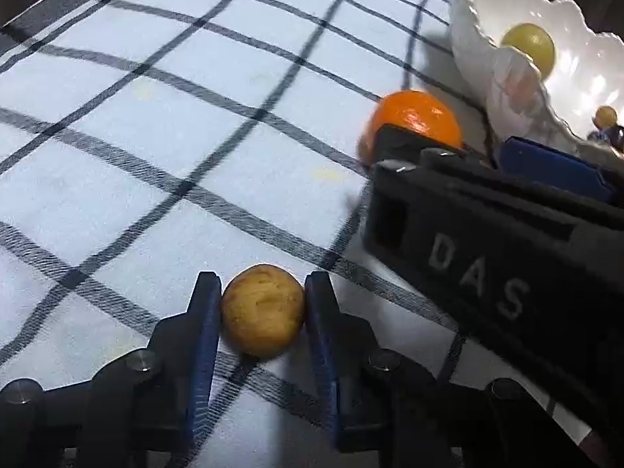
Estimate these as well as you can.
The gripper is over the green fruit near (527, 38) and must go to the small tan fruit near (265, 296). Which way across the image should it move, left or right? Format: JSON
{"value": "left"}
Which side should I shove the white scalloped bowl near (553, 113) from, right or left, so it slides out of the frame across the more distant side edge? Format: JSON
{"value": "right"}
